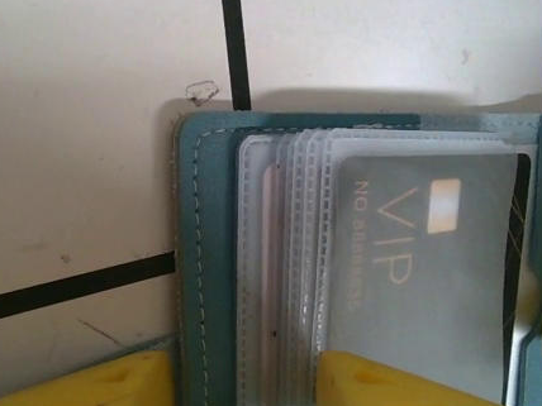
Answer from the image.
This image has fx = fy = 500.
- What's the depth to the card holder located at (199, 304)? I need it in centimetres. Not visible? Then just say 'N/A'.
- 9.1 centimeters
- From where this photo was taken, how far away is the point at (69, 382)? I need it in centimetres.
- 7.5 centimeters
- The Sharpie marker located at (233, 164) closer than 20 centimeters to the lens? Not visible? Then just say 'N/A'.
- N/A
